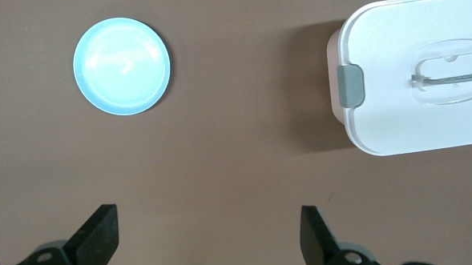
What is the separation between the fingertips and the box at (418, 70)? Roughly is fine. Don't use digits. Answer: forty-four centimetres
